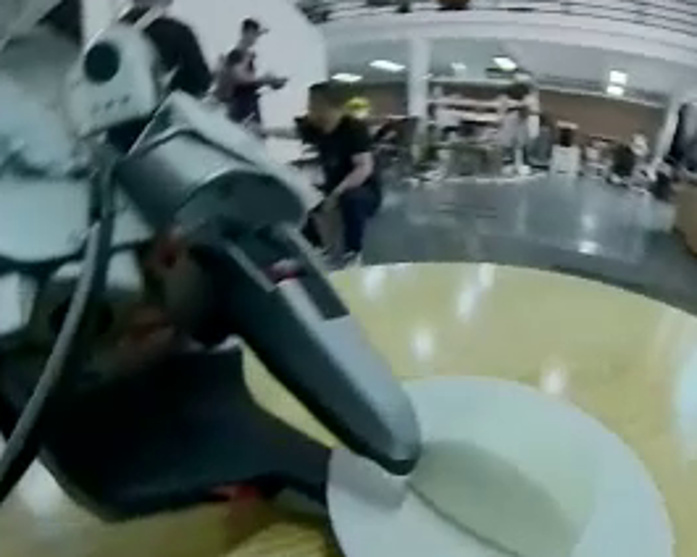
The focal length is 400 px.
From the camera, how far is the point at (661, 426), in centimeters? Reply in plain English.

The distance from the camera to the point at (661, 426) is 17.8 centimeters.

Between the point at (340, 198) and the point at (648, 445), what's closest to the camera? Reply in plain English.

Between the point at (340, 198) and the point at (648, 445), the one closer to the camera is the point at (648, 445).

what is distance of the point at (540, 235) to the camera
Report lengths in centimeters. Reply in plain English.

In this image, the depth of the point at (540, 235) is roughly 230.8 centimeters.

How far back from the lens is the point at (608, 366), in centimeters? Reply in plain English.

Judging by eye, the point at (608, 366) is 23.7 centimeters from the camera.

